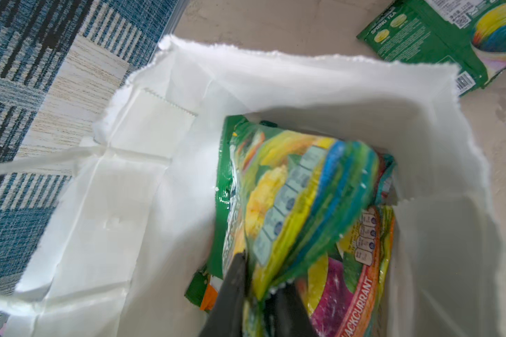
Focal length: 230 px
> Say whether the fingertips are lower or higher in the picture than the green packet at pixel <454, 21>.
Lower
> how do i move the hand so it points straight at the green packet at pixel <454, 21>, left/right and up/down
0.231m right, then 0.077m up
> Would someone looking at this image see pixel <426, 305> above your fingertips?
No
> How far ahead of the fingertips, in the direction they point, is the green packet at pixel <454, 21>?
Approximately 0.234m
